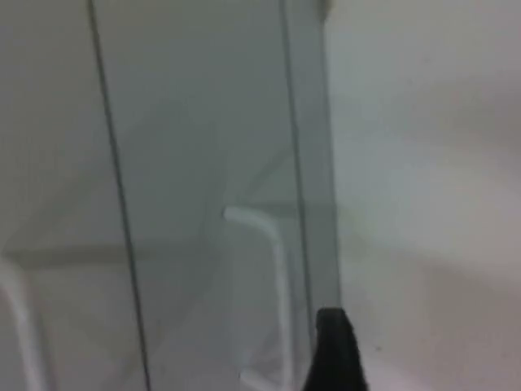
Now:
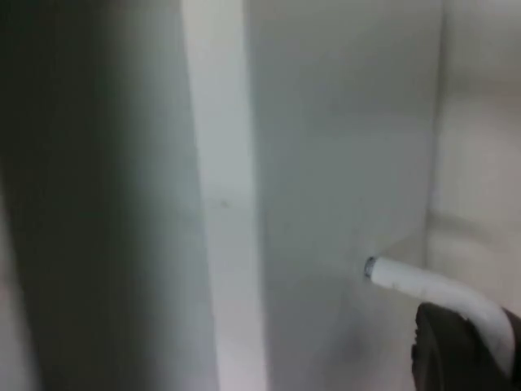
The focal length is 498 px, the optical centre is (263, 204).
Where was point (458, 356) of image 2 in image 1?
on the gripper
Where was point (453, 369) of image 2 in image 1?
on the gripper
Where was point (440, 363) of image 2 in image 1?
on the gripper
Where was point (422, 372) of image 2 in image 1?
on the gripper
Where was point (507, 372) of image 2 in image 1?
on the gripper
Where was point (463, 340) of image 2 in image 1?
on the gripper
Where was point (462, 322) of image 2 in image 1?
on the gripper
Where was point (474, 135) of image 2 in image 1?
out of view
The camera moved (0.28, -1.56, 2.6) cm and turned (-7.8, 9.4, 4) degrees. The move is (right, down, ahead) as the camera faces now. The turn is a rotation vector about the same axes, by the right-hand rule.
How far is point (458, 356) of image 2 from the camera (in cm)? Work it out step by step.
In image 1: it moves with the camera, so can't triangulate
Depth ≈ 9.2 cm
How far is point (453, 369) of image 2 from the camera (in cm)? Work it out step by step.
In image 1: it moves with the camera, so can't triangulate
Depth ≈ 8.8 cm
